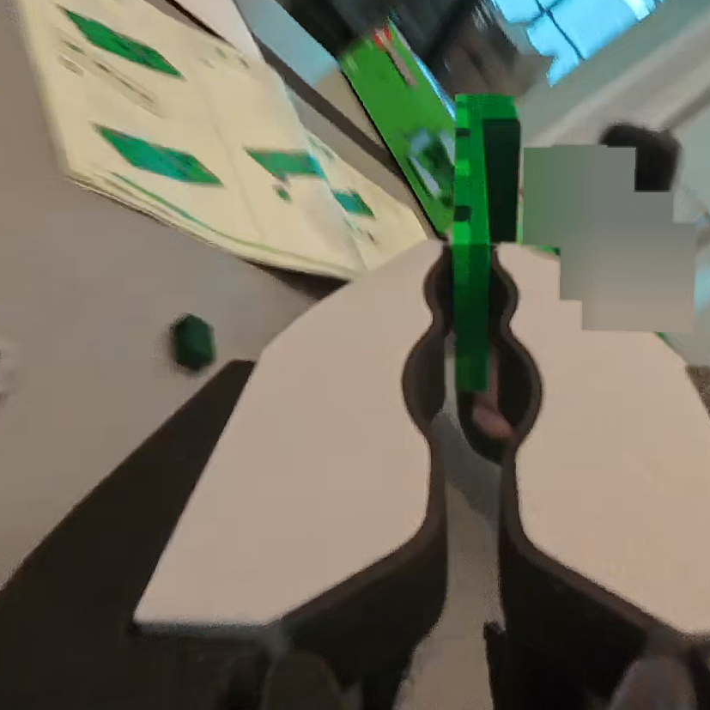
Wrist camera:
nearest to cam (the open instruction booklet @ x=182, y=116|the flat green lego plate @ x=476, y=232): flat green lego plate
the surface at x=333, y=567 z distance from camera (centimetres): 7.2
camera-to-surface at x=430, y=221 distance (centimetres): 69.0
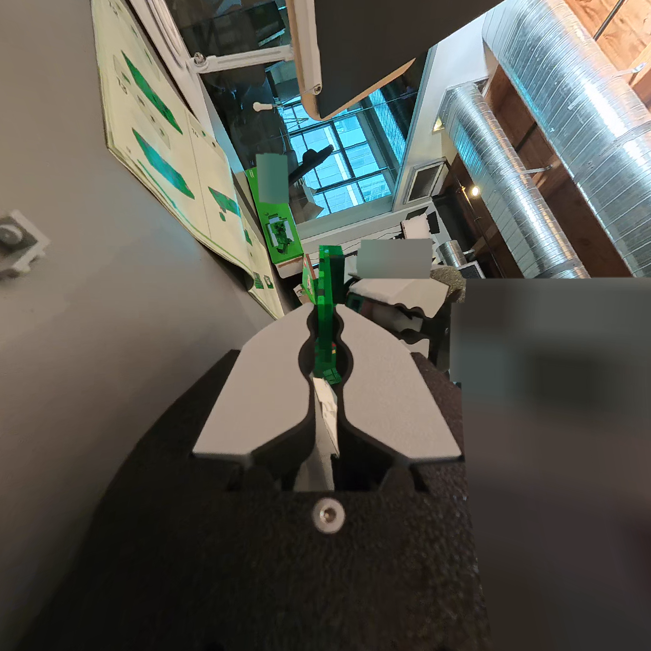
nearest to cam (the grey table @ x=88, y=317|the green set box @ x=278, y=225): grey table
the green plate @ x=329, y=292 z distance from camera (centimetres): 13.1
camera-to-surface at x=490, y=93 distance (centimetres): 303.3
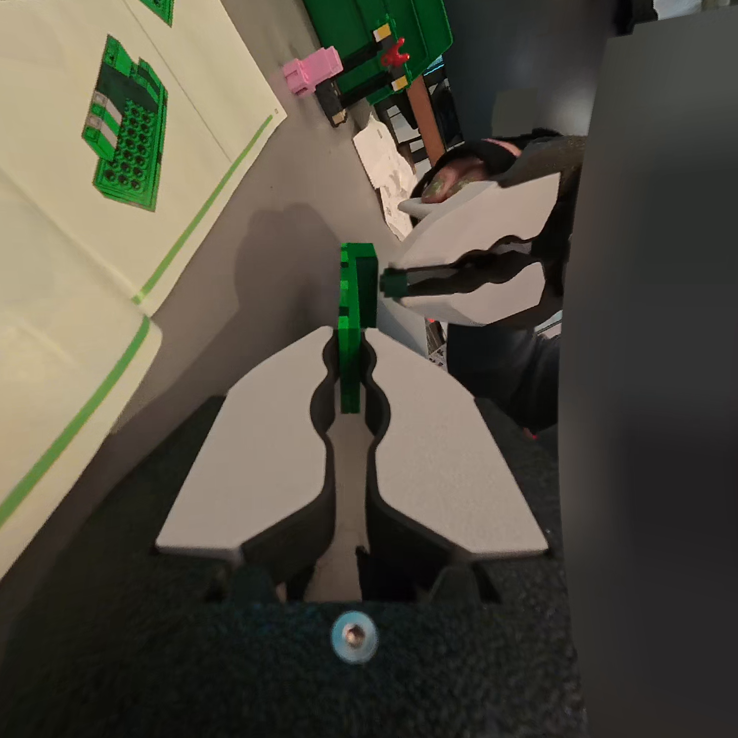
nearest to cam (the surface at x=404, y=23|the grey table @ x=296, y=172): grey table @ x=296, y=172
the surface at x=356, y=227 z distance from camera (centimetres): 36.2
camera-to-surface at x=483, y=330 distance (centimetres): 37.7
